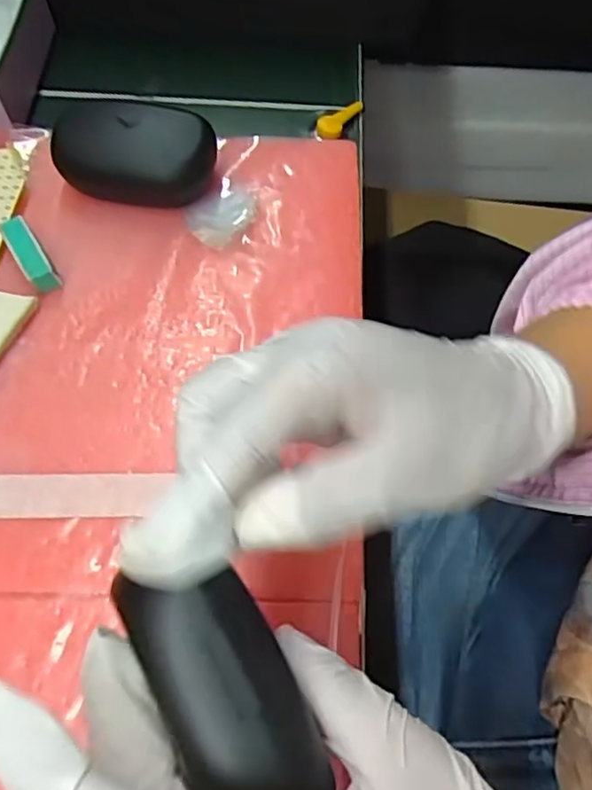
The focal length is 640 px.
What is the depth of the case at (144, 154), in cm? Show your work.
Edges: (50, 142), (216, 162)
True size ≈ 9.1 cm
Size in the image = sqrt((216 - 50)^2 + (162 - 142)^2) = 167 px
Distance from the camera = focal length * true size / size in the image = 640 * 9.1 / 167 = 34.9 cm
